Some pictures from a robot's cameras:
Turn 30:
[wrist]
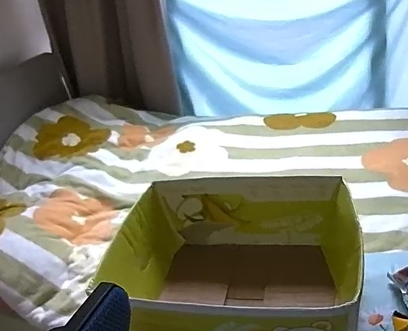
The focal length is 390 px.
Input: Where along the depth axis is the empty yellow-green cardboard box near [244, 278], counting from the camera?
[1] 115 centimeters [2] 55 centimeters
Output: [2] 55 centimeters
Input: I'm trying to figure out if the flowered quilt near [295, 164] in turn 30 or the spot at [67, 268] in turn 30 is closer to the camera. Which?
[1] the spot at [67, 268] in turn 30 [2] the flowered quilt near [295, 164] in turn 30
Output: [1] the spot at [67, 268] in turn 30
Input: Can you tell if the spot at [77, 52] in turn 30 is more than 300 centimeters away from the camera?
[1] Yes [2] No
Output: [2] No
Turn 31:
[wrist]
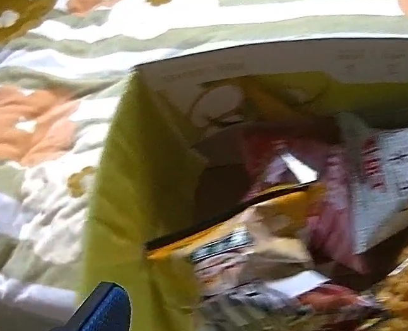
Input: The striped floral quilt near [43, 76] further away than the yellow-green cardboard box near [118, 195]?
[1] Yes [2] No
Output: [1] Yes
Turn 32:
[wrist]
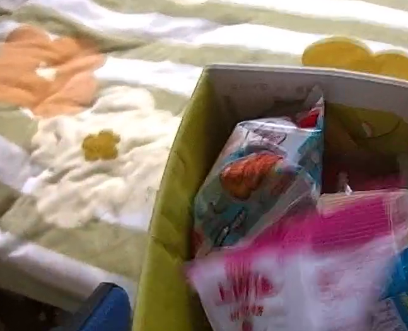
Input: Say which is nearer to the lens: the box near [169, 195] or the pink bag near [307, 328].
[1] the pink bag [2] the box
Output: [1] the pink bag
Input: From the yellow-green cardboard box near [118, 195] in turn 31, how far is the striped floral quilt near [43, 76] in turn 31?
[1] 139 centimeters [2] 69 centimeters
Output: [2] 69 centimeters
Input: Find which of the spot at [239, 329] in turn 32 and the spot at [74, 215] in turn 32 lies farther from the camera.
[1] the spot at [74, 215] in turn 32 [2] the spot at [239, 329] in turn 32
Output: [1] the spot at [74, 215] in turn 32
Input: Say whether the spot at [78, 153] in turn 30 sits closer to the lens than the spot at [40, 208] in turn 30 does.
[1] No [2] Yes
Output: [1] No
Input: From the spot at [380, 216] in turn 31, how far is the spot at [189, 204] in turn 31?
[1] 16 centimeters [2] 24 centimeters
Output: [1] 16 centimeters
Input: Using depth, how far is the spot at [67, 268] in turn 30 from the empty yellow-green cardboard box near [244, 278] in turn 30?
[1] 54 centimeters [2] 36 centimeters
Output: [1] 54 centimeters
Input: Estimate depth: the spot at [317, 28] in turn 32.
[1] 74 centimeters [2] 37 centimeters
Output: [1] 74 centimeters
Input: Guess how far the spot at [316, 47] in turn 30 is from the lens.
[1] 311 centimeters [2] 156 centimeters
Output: [2] 156 centimeters
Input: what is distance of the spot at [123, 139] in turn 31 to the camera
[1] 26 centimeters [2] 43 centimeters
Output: [1] 26 centimeters
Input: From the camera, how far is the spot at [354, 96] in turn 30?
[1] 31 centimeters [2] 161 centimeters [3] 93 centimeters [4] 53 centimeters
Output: [2] 161 centimeters
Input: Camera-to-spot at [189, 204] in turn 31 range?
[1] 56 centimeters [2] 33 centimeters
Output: [2] 33 centimeters
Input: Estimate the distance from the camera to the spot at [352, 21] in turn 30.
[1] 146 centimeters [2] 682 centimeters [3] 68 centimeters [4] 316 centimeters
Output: [1] 146 centimeters
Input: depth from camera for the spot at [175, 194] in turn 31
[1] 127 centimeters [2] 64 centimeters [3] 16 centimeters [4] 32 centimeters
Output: [4] 32 centimeters
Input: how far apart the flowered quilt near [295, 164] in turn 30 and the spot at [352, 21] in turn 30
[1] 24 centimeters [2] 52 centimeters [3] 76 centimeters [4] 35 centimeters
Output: [3] 76 centimeters
